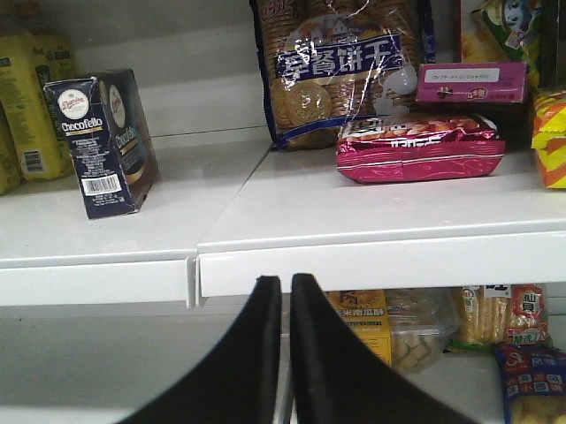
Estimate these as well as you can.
Q: I'm about to grab the pink box. How wide is it? Report lengths in cm.
A: Around 3.3 cm across.
Q: How far is the pink snack bag from me, looking through this camera? Report lengths in cm.
A: That's 33.6 cm.
Q: How far is the pink box away from the pink snack bag? Report lengths in cm.
A: About 9.4 cm, straight-line.
